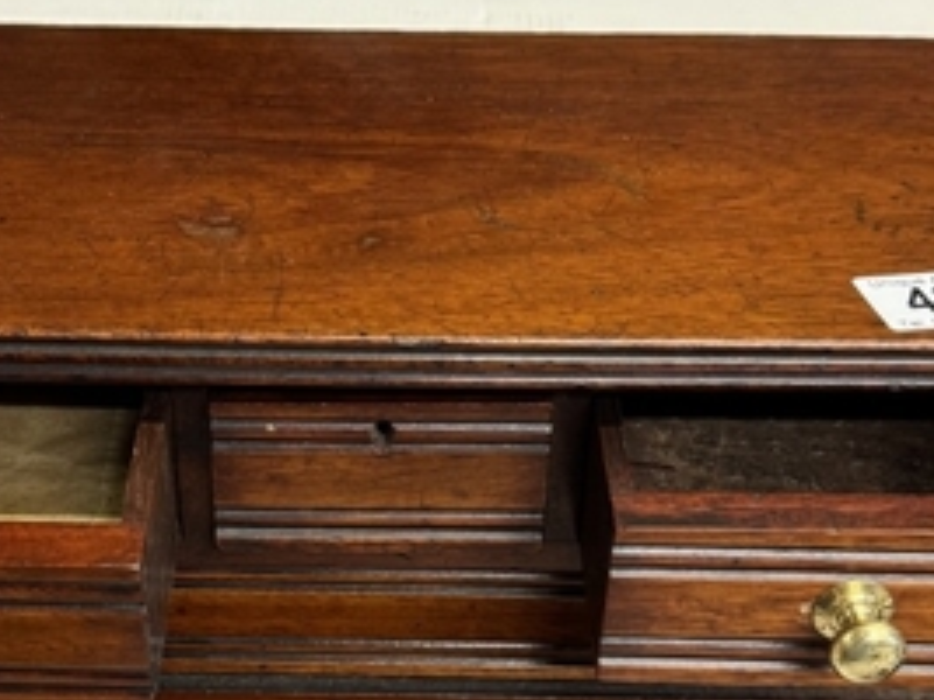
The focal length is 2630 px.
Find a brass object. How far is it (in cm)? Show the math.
Location: (858, 631)
Opposite edges: (837, 586), (883, 680)
Size in the image = √((883 − 837)² + (680 − 586)²) = 105 px
Real size ≈ 2.6 cm
Depth = focal length × real size / size in the image = 2630 × 2.6 / 105 = 65.1 cm
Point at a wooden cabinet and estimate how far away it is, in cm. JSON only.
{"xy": [379, 530], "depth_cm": 69.9}
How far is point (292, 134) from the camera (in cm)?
71.2
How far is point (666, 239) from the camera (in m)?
0.668
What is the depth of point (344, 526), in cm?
70.0
